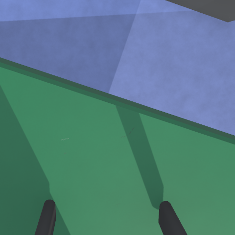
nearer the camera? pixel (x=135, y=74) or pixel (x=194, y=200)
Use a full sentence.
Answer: From the camera's viewpoint, the closer of pixel (x=135, y=74) and pixel (x=194, y=200) is pixel (x=194, y=200).
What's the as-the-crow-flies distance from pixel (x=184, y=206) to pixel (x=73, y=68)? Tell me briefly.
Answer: Pixel (x=184, y=206) and pixel (x=73, y=68) sit about 918 millimeters from each other.
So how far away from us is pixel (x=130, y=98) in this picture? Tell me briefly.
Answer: The camera depth at pixel (x=130, y=98) is 1057 millimeters.
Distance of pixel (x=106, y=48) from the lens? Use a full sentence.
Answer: From the viewpoint of this photo, pixel (x=106, y=48) is 1011 millimeters away.
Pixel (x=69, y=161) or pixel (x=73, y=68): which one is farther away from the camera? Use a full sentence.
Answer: Of pixel (x=69, y=161) and pixel (x=73, y=68), the more remote from the camera is pixel (x=73, y=68).
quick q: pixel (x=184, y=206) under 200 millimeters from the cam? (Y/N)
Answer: Y
